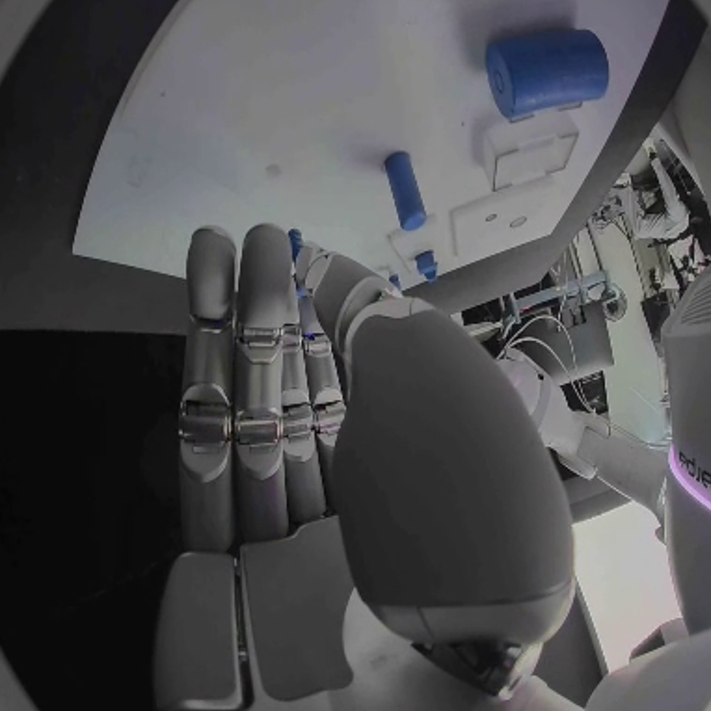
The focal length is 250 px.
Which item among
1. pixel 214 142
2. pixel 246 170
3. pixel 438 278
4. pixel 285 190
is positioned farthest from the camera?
pixel 438 278

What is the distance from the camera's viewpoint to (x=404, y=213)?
0.420 feet

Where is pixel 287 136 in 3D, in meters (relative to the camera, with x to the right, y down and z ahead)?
(-0.037, -0.092, 0.111)

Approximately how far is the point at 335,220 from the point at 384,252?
88 millimetres

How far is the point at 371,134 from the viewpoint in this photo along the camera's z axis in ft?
0.409

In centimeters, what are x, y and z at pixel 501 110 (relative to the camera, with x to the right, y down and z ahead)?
(7.3, -10.2, 9.2)

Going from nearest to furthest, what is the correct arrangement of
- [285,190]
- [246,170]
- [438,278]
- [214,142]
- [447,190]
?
[214,142]
[246,170]
[285,190]
[447,190]
[438,278]

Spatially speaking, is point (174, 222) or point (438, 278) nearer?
point (174, 222)

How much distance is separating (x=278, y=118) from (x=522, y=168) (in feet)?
0.538

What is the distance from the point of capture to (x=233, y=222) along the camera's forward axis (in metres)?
0.159

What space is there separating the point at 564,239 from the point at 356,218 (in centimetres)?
39.9

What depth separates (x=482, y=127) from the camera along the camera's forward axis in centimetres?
12.8

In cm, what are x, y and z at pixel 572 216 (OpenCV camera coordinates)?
(30.9, -16.5, 25.8)

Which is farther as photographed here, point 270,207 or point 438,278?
point 438,278

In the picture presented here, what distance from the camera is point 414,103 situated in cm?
10.9

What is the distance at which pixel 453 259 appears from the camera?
12.80 inches

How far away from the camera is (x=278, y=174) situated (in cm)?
13.2

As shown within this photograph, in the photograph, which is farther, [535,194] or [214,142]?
[535,194]

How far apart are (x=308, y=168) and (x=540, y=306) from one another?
1671 mm

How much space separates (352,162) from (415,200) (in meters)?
0.048

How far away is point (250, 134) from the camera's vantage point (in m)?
0.102

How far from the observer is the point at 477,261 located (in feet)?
1.192

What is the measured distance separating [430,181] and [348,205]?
6.6cm
